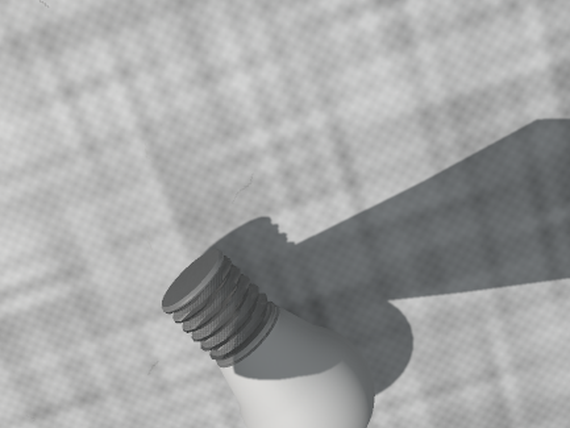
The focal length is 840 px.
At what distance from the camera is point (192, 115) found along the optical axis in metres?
0.168

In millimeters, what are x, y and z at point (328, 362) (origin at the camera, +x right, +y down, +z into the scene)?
(8, 29, 163)

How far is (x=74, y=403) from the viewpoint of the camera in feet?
0.615

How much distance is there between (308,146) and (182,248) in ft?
0.112

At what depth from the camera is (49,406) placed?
187 mm

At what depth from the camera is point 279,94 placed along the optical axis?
0.168 meters

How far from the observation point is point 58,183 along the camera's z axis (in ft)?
0.559

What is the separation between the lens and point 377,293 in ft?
0.601

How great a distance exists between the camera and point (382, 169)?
0.174 meters

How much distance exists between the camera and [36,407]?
0.187 meters

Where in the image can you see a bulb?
(275, 362)

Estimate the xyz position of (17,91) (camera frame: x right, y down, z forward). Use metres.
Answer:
(-0.053, -0.024, 0.164)
